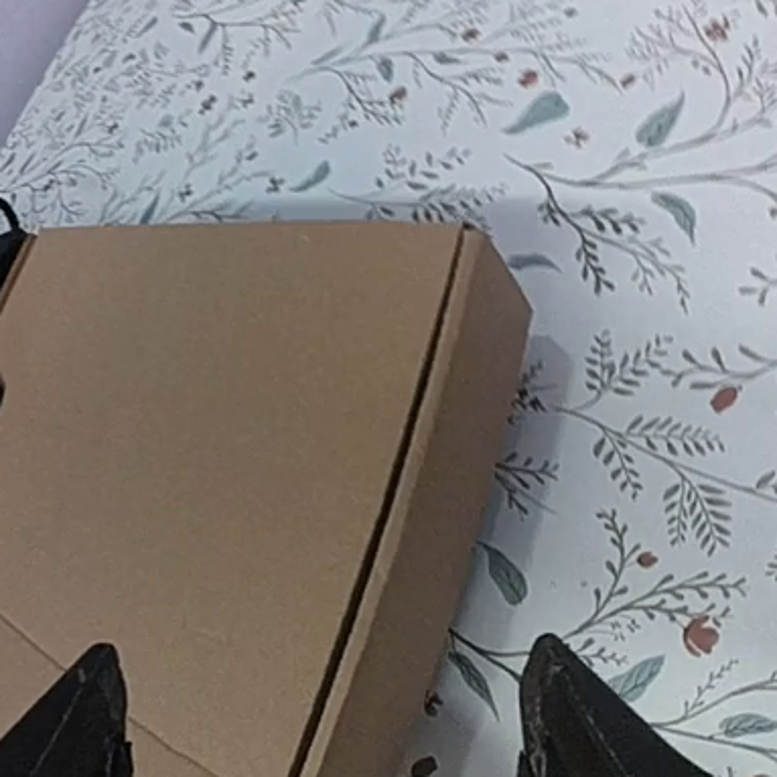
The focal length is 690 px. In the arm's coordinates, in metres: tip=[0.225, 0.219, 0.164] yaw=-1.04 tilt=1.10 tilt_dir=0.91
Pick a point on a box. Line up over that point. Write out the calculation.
Box: at (226, 481)
Where the gripper would land: (586, 665)
Error right in the picture ≈ -0.084 m
Error up in the picture ≈ 0.064 m
Picture right, in the arm's axes = (cos(yaw), sin(yaw)) = (cos(-1.04), sin(-1.04)) = (0.506, -0.862)
Picture up, in the arm's axes = (-sin(yaw), cos(yaw)) = (0.862, 0.506)
Move = error right × picture right + error up × picture up = -0.084 × (0.506, -0.862) + 0.064 × (0.862, 0.506) = (0.013, 0.105) m
Goal = tip + move = (0.225, 0.219) + (0.013, 0.105) = (0.238, 0.324) m
Distance to move = √(0.013² + 0.105²) = 0.106 m
Lined up to begin with (within 0.02 m)? 0.106 ≥ 0.02, so no
